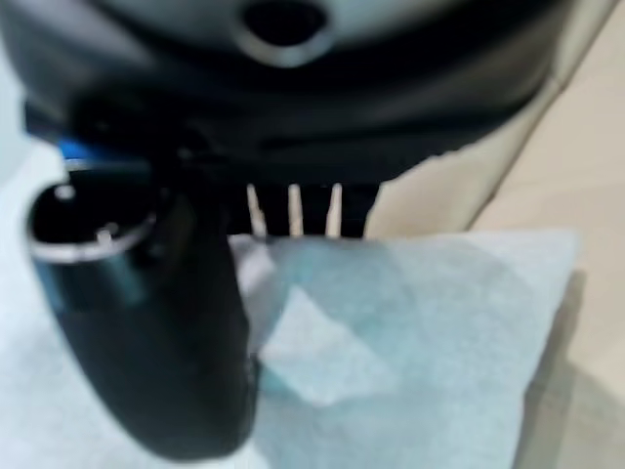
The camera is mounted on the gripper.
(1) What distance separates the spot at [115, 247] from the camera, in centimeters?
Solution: 5.1
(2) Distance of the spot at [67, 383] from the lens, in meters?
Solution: 0.117
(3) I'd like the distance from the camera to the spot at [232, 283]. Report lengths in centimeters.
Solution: 8.1
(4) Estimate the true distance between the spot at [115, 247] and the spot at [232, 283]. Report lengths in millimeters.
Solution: 34
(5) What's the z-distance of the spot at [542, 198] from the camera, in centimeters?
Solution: 26.5
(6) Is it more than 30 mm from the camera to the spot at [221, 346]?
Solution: Yes.
